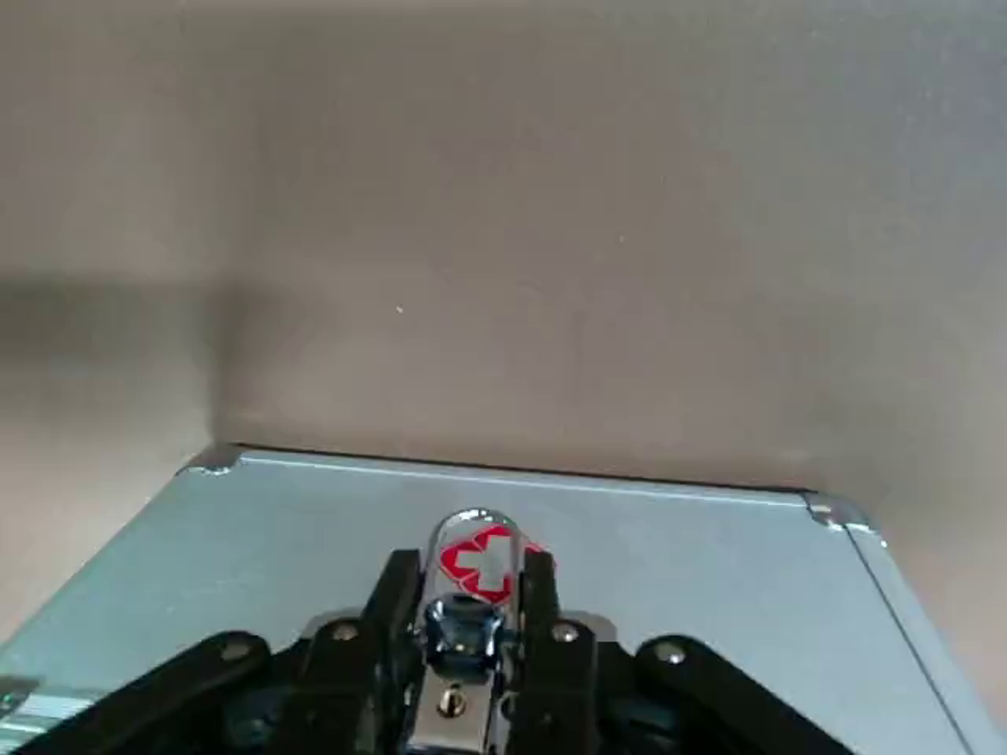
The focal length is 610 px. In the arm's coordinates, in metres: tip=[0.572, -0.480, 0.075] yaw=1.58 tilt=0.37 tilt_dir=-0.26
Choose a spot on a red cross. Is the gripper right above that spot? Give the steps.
Red cross: at (480, 560)
Where the gripper would land: (475, 577)
Error right in the picture ≈ 0.000 m
Error up in the picture ≈ -0.001 m
Picture right, in the arm's axes = (cos(yaw), sin(yaw)) = (cos(1.58), sin(1.58)) = (-0.009, 1.000)
Picture up, in the arm's axes = (-sin(yaw), cos(yaw)) = (-1.000, -0.009)
Move = error right * picture right + error up * picture up = 0.000 * (-0.009, 1.000) + (-0.001) * (-1.000, -0.009) = (0.001, 0.000) m
Goal = tip + move = (0.572, -0.480) + (0.001, 0.000) = (0.573, -0.480) m
Distance to move = sqrt(0.001^2 + 0.000^2) = 0.001 m
Lined up (within 0.02 m)? 0.001 < 0.02, so yes
